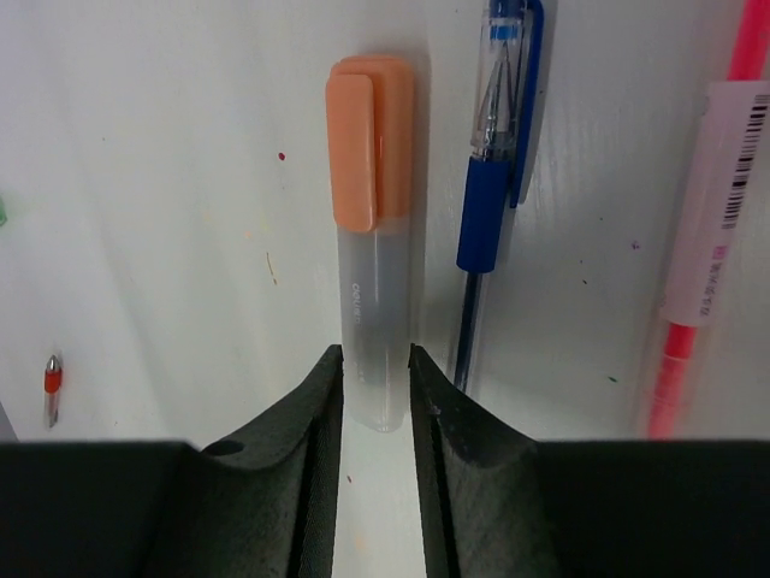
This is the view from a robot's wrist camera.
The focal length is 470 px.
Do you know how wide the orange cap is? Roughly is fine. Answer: ~22mm
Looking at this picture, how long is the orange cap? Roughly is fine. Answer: ~45mm
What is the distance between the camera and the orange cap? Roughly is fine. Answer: ~115mm
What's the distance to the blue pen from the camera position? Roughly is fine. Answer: ~102mm
